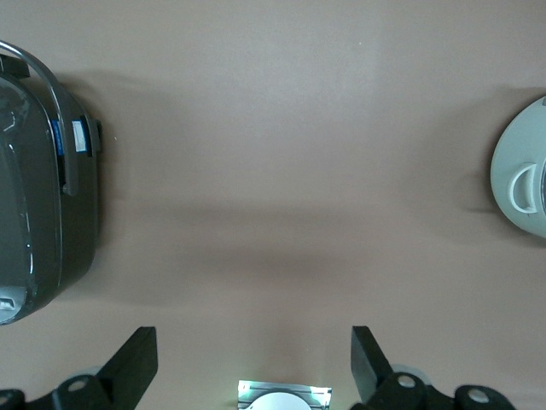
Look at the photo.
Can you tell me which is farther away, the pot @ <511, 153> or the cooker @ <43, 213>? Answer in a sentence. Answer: Looking at the pot @ <511, 153> and the cooker @ <43, 213>, the one further back is the pot.
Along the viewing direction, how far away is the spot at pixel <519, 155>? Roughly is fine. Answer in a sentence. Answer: The camera depth at the spot at pixel <519, 155> is 49 cm.
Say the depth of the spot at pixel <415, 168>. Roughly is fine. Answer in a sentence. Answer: The camera depth at the spot at pixel <415, 168> is 58 cm.
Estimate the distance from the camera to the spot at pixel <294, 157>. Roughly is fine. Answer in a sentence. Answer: Along the camera's viewing axis, the spot at pixel <294, 157> is 58 cm out.
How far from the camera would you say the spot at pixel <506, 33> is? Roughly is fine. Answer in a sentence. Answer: The depth of the spot at pixel <506, 33> is 53 cm.
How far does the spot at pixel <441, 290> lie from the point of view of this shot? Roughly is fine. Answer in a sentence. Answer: From the viewpoint of this photo, the spot at pixel <441, 290> is 63 cm away.
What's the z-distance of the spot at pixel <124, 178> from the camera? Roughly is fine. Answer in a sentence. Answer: The spot at pixel <124, 178> lies at roughly 59 cm from the camera.
